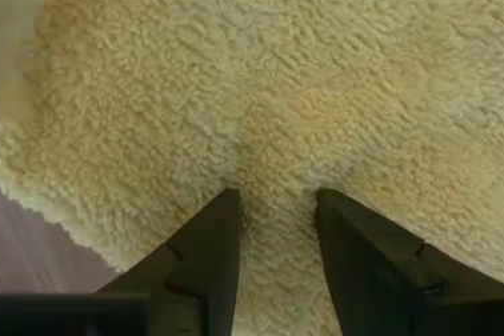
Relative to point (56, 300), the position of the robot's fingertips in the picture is higher.
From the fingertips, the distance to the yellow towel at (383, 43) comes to 47 mm.
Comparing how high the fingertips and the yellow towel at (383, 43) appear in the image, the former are lower.
